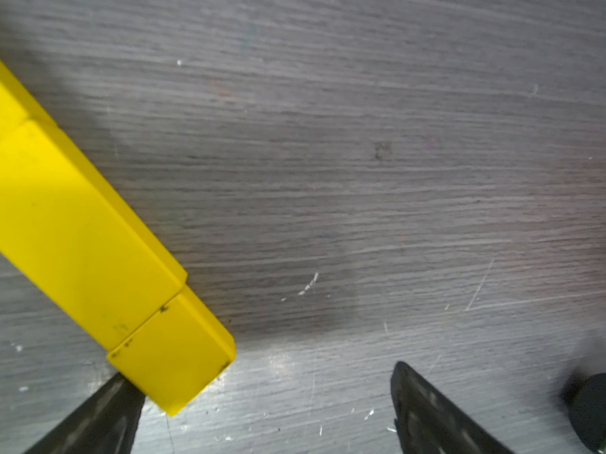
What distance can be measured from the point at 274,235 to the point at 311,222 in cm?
1.6

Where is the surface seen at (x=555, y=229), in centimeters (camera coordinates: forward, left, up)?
(14.8, -12.9, -0.1)

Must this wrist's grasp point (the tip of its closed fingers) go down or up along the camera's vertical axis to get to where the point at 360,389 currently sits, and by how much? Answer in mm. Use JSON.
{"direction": "down", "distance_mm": 20}

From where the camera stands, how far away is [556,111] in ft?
0.46

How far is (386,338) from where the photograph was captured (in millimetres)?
123

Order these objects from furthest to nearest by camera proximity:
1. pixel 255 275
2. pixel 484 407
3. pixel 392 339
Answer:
pixel 484 407 > pixel 392 339 > pixel 255 275

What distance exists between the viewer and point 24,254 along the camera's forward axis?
0.204 feet

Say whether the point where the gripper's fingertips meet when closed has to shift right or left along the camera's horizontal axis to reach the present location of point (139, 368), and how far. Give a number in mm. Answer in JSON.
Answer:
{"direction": "left", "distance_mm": 41}

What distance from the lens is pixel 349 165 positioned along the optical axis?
10.7cm

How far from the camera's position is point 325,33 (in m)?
0.10

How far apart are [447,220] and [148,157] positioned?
128 mm

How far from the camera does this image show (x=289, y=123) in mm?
97

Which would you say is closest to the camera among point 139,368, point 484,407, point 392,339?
point 139,368

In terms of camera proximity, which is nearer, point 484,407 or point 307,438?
point 307,438

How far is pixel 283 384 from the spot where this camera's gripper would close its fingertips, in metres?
0.02

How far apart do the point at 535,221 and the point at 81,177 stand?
195 millimetres

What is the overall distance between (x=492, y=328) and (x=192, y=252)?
153 mm

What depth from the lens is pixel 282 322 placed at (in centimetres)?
10.6

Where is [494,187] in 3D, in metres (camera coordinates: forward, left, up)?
(0.132, -0.089, 0.017)

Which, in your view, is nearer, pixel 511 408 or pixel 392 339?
pixel 392 339

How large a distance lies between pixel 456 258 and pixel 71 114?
0.16 m

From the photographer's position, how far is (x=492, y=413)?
15.1 centimetres

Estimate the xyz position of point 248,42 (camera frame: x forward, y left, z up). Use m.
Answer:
(0.089, 0.020, 0.061)

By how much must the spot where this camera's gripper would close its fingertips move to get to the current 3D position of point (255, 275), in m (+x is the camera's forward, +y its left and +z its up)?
(0.005, 0.008, 0.033)

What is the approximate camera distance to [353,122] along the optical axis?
0.10 m

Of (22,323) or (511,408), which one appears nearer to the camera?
(22,323)

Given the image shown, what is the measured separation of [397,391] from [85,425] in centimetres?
9.7
